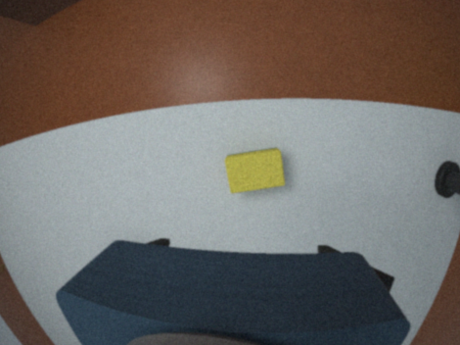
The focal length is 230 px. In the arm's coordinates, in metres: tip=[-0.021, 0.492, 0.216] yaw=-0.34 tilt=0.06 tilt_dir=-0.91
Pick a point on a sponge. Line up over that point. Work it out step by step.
Sponge: pixel (254, 170)
Where the gripper would land: (247, 165)
Error right in the picture: about 0.012 m
Error up in the picture: about -0.007 m
Picture right, in the arm's axes = (cos(yaw), sin(yaw)) = (cos(-0.34), sin(-0.34)) = (0.943, -0.333)
Picture up, in the arm's axes = (-sin(yaw), cos(yaw)) = (0.333, 0.943)
Move = error right * picture right + error up * picture up = 0.012 * (0.943, -0.333) + (-0.007) * (0.333, 0.943) = (0.009, -0.011) m
New position = tip + move = (-0.021, 0.492) + (0.009, -0.011) = (-0.012, 0.481) m
Length of the move = sqrt(0.009^2 + (-0.011)^2) = 0.014 m
Already lined up (within 0.02 m)? 0.014 < 0.02, so yes
